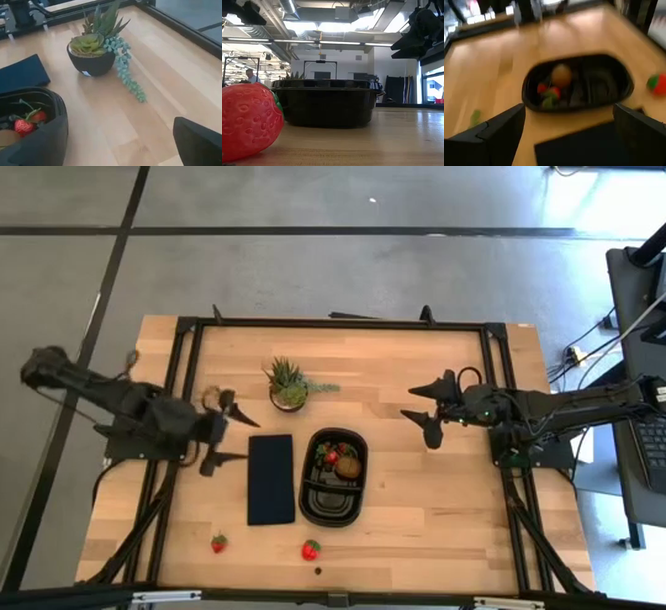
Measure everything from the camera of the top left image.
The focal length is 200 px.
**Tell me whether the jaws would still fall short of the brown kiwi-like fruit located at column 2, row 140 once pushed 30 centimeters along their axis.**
nope

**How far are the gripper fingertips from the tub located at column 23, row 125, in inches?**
9.1 inches

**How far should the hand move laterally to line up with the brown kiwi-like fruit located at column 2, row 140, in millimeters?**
left 141 millimeters

